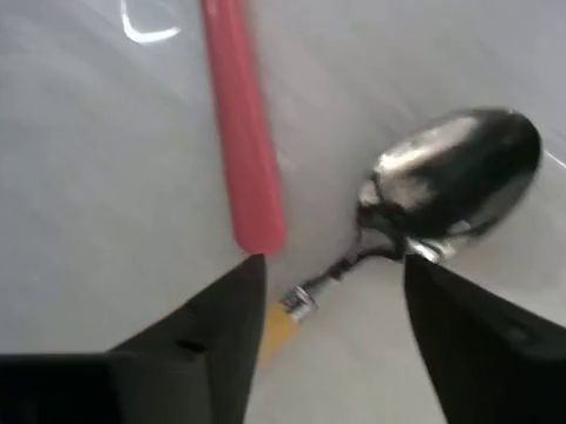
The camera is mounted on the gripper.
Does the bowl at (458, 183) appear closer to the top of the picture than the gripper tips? Yes.
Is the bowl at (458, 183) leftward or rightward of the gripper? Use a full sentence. The side of the gripper that the bowl at (458, 183) is on is the right.
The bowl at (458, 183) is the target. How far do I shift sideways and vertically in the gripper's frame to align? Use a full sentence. To center the bowl at (458, 183) on the tool axis, the gripper moves 35 mm to the right and 23 mm up.
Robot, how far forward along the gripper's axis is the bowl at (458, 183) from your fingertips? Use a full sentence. The forward offset of the bowl at (458, 183) from the gripper's fingertips along the tool axis is 17 mm.
